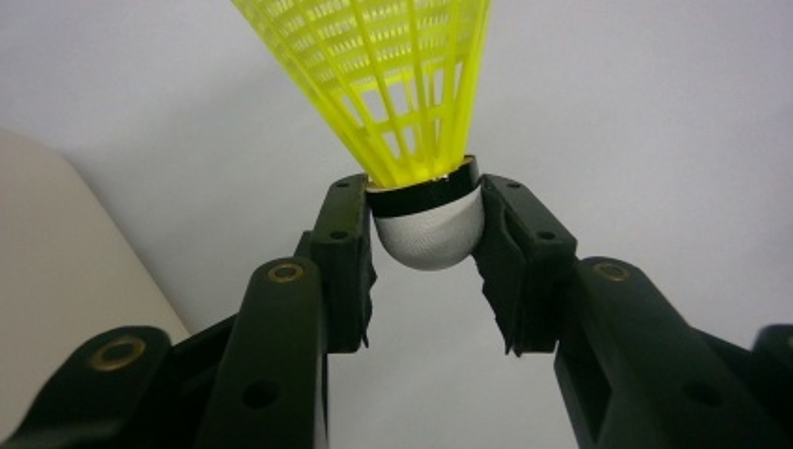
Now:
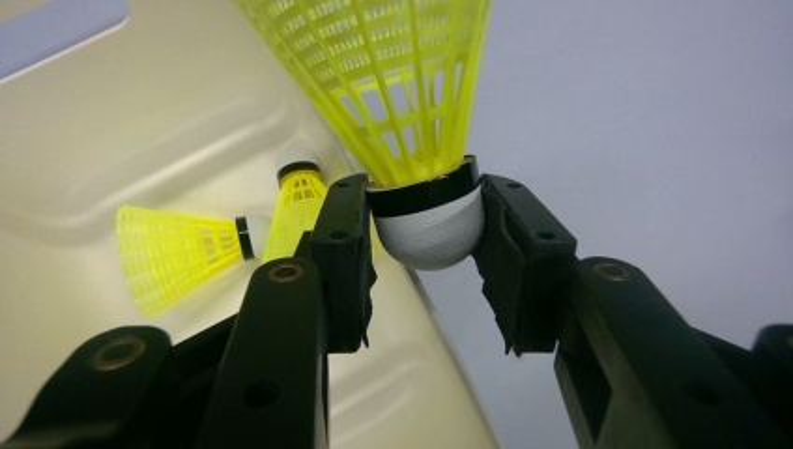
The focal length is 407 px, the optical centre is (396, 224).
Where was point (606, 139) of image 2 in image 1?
[519, 175]
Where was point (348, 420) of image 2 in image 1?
out of view
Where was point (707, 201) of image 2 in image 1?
[656, 243]
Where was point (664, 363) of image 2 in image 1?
on the gripper
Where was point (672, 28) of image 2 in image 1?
[593, 21]
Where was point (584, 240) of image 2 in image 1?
hidden
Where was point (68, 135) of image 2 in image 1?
out of view
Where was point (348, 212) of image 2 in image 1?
on the gripper
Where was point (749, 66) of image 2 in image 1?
[694, 62]
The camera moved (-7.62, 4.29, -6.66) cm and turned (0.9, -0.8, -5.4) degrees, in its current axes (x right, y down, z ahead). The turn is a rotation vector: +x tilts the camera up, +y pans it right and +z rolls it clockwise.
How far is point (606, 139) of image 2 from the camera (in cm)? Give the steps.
Same point in image 1: (519, 175)
Lens distortion: small
With the camera's turn undone = (519, 175) rotated by (-0.9, 0.8, 5.4) degrees = (529, 193)
Parallax in x = 529 - 606 = -77 px
Pixels from centre = 529 - 396 = 133 px
Depth = (focal length * move right - pixels from centre * move ahead) / parallax = (407 * (-7.62) - 133 * (-6.66)) / (-77) = (-3101.34 - (-885.78)) / (-77) = -2215.56 / (-77) = 28.8 cm
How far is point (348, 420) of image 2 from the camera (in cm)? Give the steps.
Same point in image 1: out of view, so can't triangulate
Depth: about 25.1 cm
